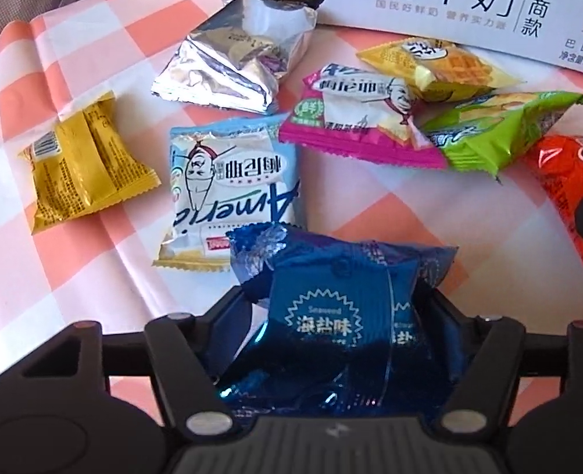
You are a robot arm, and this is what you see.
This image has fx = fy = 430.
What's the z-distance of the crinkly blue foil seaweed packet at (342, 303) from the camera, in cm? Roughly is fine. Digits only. 11
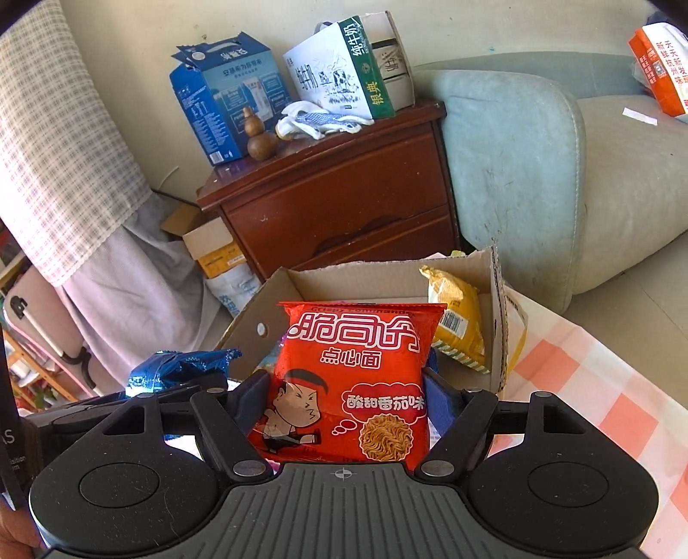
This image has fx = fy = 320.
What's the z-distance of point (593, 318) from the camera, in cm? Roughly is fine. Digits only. 59
